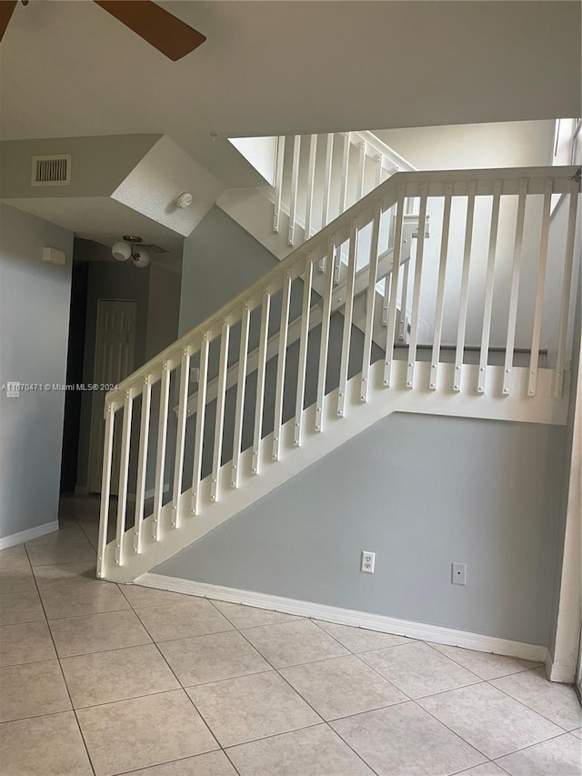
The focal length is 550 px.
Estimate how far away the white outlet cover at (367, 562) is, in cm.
301.0
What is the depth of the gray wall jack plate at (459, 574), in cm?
287.3
